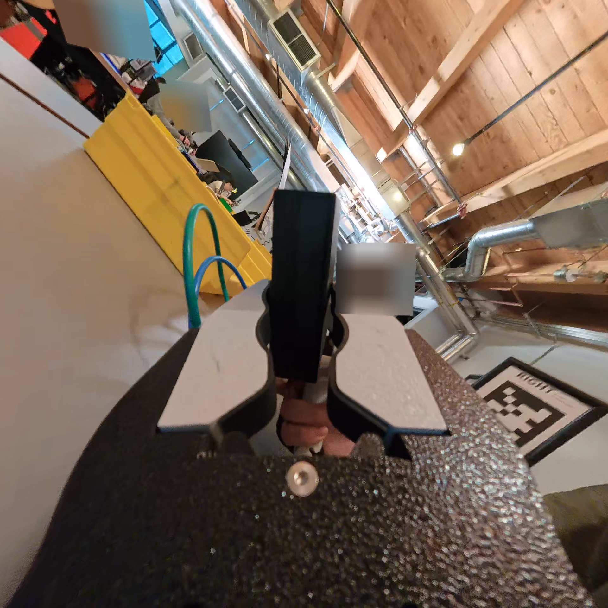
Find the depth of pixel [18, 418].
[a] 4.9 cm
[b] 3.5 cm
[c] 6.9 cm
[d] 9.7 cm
d
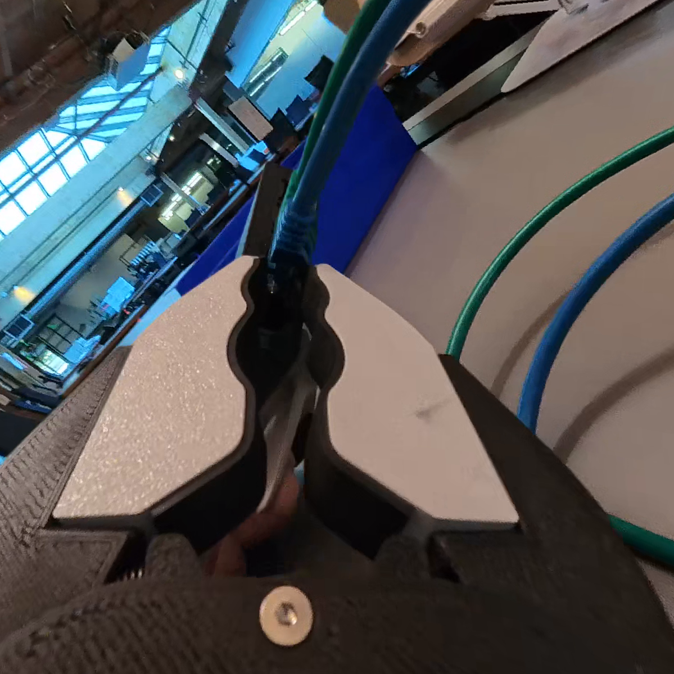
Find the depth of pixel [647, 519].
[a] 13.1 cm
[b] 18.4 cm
a
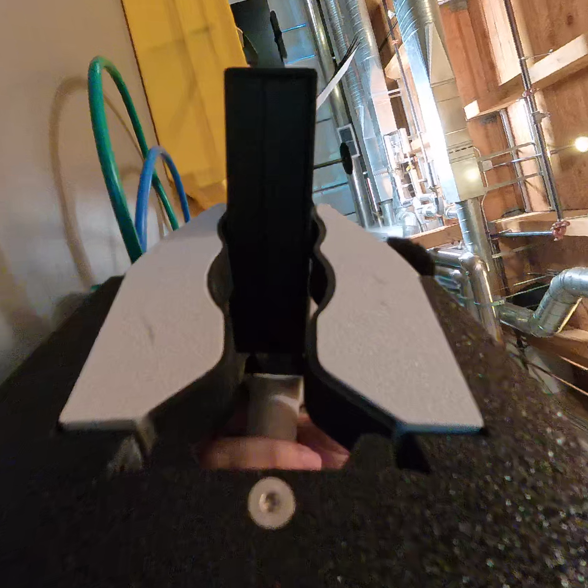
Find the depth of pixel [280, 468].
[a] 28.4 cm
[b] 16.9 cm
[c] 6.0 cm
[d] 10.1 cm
b
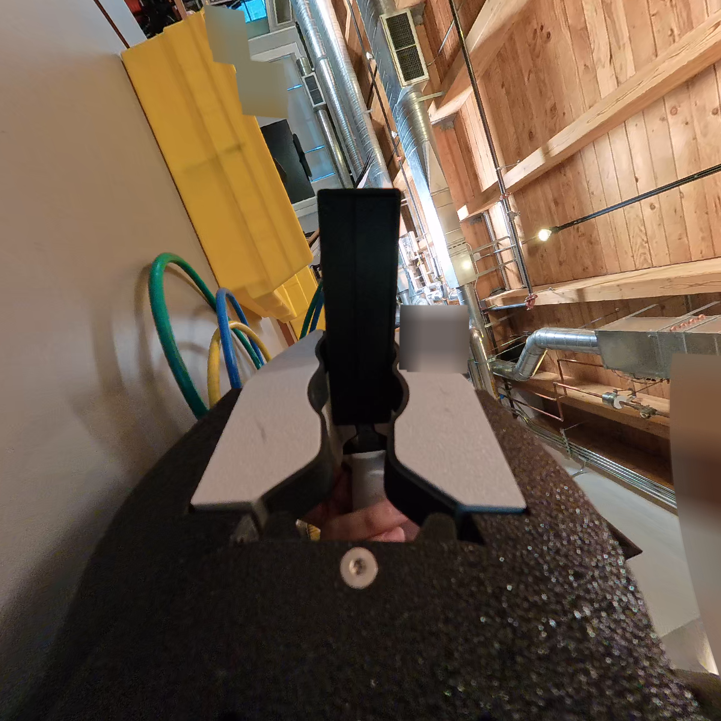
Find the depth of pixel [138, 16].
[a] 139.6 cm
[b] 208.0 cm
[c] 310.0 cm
c
